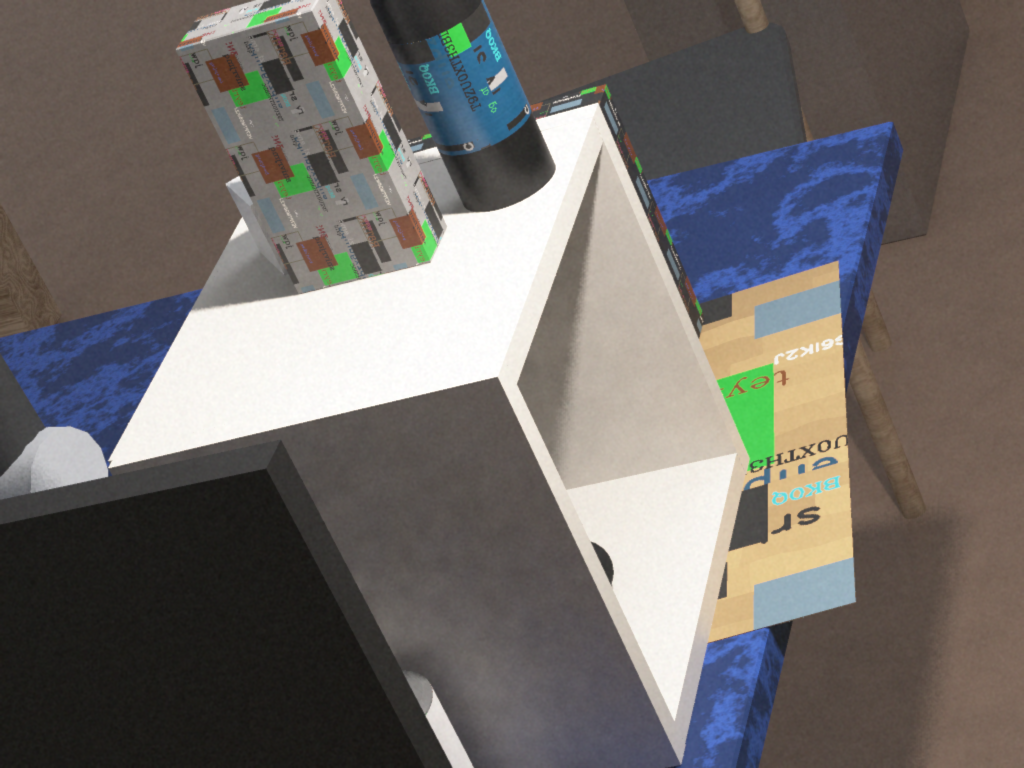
point column 697, row 369 depth (from camera) - 1.8 m
straight-line distance point column 986, row 745 to the box seen at column 313, row 140 - 1.4 m
farther-by point column 544, row 418 vs point column 270, row 14 - 0.3 m
